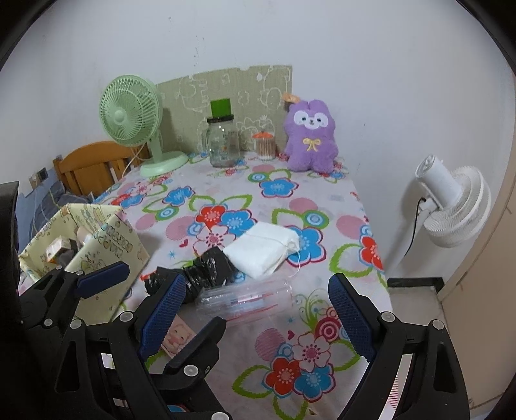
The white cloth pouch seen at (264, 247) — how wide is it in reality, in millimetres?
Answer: Best guess: 87 millimetres.
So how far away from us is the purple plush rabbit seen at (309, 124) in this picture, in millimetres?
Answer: The camera is 444 millimetres from the purple plush rabbit seen at (309, 124).
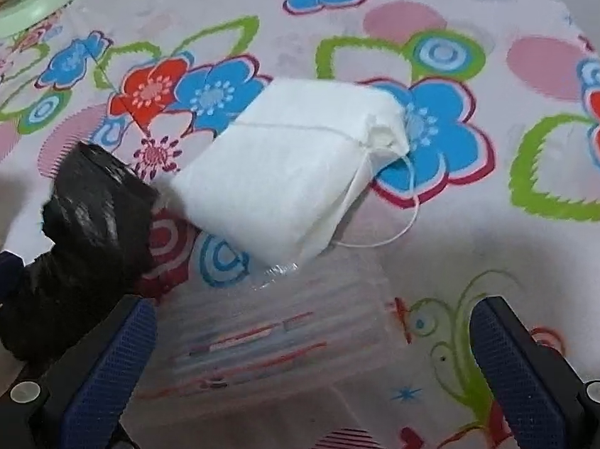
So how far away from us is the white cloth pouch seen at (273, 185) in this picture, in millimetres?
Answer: The camera is 160 millimetres from the white cloth pouch seen at (273, 185).
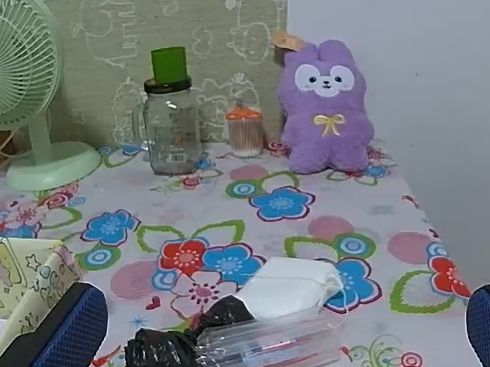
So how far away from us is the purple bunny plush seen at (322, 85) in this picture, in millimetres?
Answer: The camera is 646 millimetres from the purple bunny plush seen at (322, 85).
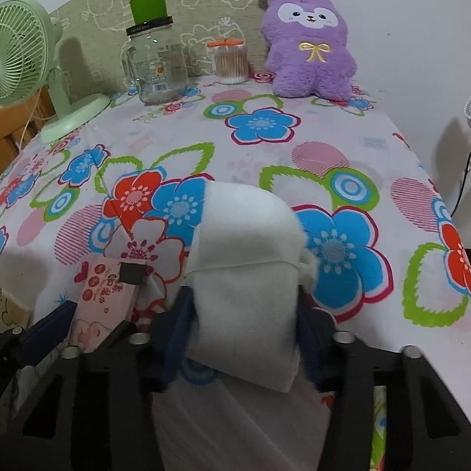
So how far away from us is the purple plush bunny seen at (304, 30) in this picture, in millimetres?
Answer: The camera is 236 millimetres from the purple plush bunny seen at (304, 30).
